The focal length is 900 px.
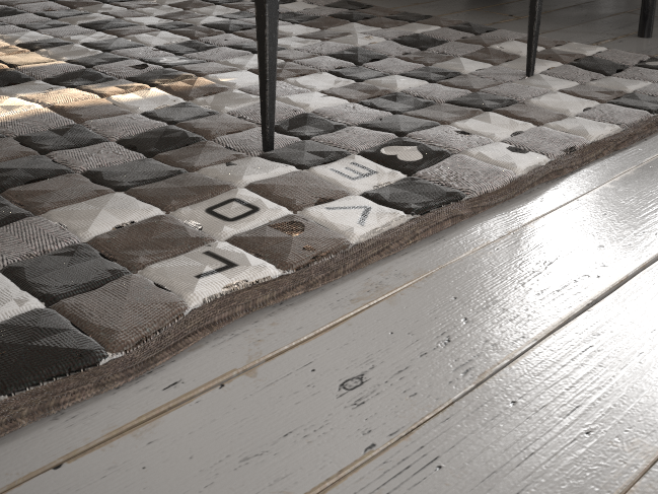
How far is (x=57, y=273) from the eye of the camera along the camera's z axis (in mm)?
917

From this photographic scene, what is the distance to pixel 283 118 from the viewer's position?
1438 mm

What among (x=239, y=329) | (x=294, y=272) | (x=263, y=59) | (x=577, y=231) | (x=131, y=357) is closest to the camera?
(x=131, y=357)

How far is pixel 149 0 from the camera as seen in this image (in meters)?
2.44

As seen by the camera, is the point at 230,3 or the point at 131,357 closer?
the point at 131,357

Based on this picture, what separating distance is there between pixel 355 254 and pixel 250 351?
7.9 inches

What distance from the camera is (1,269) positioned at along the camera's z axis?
0.93 m

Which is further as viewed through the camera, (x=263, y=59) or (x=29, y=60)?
(x=29, y=60)

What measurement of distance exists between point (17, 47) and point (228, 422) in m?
1.40

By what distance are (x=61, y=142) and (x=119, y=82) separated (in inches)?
13.8

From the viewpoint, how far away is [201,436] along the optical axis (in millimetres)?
729

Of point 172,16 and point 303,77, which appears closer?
point 303,77

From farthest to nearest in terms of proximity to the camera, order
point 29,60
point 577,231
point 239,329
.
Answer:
point 29,60
point 577,231
point 239,329

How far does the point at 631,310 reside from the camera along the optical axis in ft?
3.00

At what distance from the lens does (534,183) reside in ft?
3.95

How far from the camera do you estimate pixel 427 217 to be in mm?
1079

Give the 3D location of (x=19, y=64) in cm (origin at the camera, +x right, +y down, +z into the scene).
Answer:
(-60, -35, 172)

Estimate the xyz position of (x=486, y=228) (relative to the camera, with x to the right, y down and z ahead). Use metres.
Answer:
(0.19, -0.02, 1.10)

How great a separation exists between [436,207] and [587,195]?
24cm

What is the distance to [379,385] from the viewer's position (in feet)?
2.61

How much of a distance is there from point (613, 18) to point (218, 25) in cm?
109

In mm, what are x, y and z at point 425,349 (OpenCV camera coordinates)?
(89, 94, 846)

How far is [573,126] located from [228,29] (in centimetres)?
96
